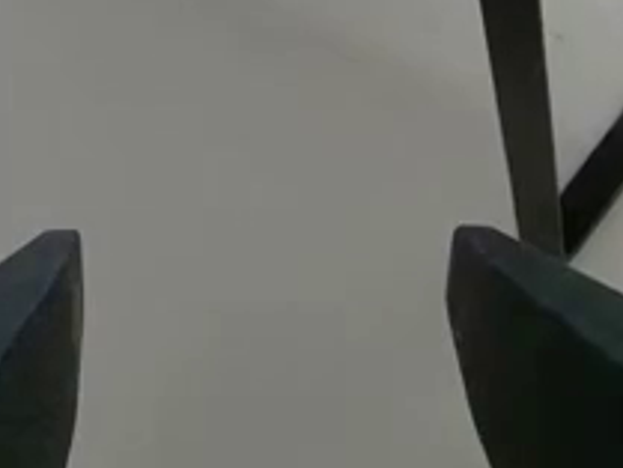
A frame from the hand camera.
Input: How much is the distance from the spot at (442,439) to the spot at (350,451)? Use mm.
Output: Approx. 20 millimeters.
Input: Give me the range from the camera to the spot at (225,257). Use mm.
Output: Approx. 255 millimeters.
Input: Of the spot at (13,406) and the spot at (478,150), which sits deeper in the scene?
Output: The spot at (478,150).
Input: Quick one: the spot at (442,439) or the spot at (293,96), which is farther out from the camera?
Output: The spot at (293,96).
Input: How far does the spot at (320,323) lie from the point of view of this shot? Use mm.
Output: Approx. 240 millimeters.
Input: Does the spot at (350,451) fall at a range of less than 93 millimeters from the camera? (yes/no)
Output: No.
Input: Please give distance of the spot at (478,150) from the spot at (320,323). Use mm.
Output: Approx. 60 millimeters.
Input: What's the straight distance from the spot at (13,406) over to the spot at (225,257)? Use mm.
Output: Approx. 181 millimeters.
